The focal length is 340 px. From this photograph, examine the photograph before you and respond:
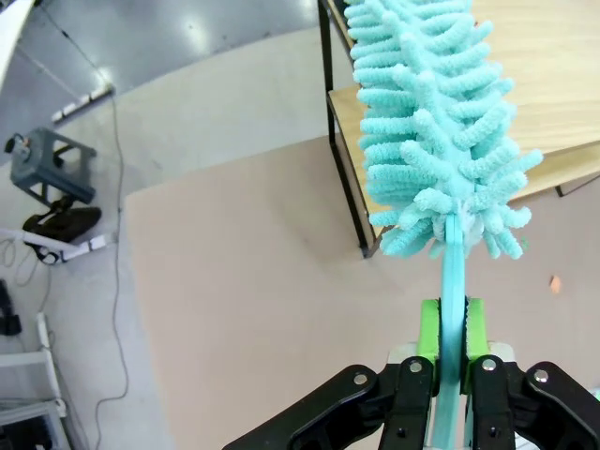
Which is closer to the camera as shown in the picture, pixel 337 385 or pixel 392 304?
pixel 337 385

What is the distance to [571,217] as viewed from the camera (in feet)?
2.110

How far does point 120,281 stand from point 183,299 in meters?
1.216

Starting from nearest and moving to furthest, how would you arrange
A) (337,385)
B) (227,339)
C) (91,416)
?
(337,385) < (227,339) < (91,416)

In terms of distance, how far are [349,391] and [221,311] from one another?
16.33 inches

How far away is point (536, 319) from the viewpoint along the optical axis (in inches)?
22.54

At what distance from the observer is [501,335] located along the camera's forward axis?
1.812 feet

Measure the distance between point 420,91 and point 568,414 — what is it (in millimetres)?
140

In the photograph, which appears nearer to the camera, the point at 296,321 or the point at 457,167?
the point at 457,167

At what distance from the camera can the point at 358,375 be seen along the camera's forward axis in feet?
0.346

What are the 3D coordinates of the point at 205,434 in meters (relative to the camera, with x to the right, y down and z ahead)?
(-0.153, 0.291, 0.442)

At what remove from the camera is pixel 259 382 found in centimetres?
47.3

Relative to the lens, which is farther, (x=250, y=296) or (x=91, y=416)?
(x=91, y=416)

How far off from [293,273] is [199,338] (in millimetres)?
175

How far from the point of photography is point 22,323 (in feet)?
4.413

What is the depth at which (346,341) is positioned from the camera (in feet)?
1.661

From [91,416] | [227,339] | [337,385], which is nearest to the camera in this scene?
[337,385]

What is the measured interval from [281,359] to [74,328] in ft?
4.741

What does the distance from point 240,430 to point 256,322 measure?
0.173 meters

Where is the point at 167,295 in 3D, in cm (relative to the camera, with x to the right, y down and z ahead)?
(-21.1, 8.0, 47.8)

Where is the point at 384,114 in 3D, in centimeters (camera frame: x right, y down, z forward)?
(3.9, -6.4, 15.8)

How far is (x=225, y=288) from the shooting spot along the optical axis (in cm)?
49.5

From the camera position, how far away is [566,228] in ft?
2.087
